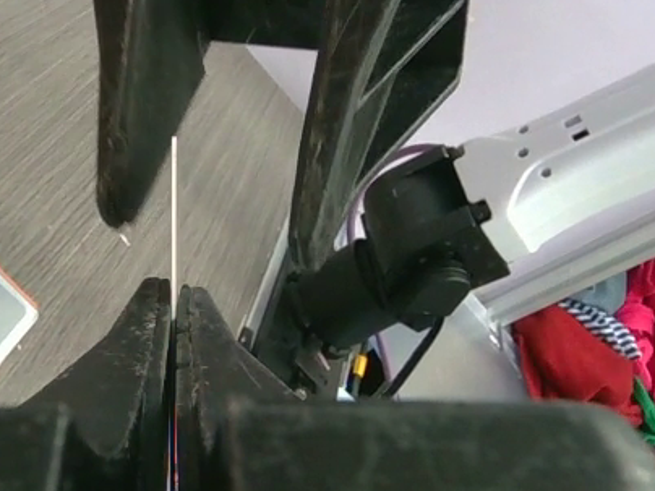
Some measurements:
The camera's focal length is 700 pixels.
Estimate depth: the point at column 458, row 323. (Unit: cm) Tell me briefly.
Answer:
The point at column 458, row 323 lies at roughly 74.8 cm from the camera.
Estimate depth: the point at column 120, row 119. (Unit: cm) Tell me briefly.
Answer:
The point at column 120, row 119 lies at roughly 15.6 cm from the camera.
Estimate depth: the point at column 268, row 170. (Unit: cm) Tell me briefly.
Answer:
The point at column 268, row 170 lies at roughly 59.0 cm from the camera.
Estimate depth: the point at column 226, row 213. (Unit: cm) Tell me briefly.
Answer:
The point at column 226, row 213 lies at roughly 50.1 cm from the camera.
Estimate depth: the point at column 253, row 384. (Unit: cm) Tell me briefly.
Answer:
The point at column 253, row 384 lies at roughly 8.9 cm from the camera.
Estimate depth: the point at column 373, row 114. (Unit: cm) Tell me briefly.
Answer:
The point at column 373, row 114 lies at roughly 17.4 cm from the camera.
